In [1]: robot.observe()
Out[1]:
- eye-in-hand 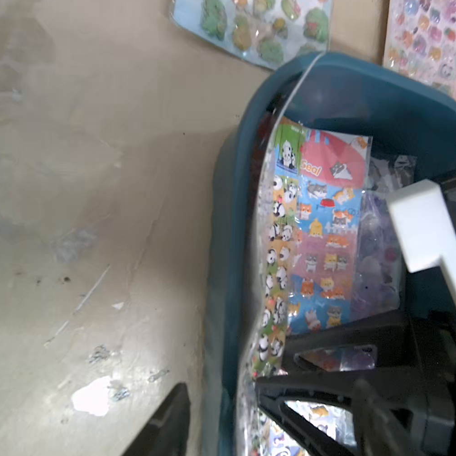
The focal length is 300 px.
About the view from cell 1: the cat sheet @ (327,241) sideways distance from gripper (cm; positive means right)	3.5
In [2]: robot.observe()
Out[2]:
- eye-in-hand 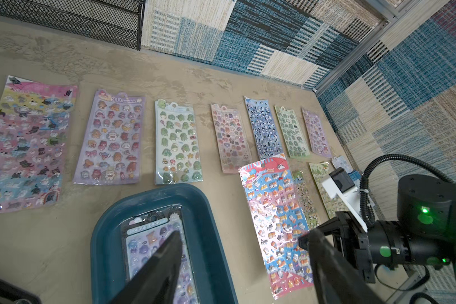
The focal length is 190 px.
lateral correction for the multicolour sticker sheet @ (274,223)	right
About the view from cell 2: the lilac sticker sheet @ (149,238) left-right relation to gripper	left
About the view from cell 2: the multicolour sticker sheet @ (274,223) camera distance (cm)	35.1
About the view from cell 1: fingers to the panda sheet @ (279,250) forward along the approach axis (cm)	9.2
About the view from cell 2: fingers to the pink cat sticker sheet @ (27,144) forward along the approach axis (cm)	19.6
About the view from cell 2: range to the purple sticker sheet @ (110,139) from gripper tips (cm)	38.0
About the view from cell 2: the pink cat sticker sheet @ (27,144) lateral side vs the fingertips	left
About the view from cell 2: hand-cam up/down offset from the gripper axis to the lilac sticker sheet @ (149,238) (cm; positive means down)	20.9
